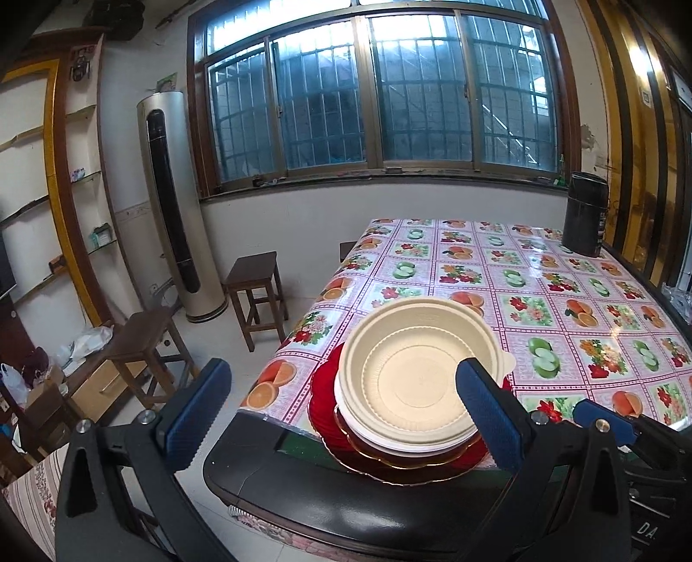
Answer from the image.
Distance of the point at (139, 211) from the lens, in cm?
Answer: approximately 148.6 centimeters
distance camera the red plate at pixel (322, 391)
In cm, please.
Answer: approximately 25.0 centimeters
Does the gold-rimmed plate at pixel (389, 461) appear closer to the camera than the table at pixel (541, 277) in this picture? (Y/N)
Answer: Y
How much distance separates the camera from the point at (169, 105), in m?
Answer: approximately 1.155 meters
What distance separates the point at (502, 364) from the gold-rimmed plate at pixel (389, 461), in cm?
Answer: approximately 12.6 centimeters
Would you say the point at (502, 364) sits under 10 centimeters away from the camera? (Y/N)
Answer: N
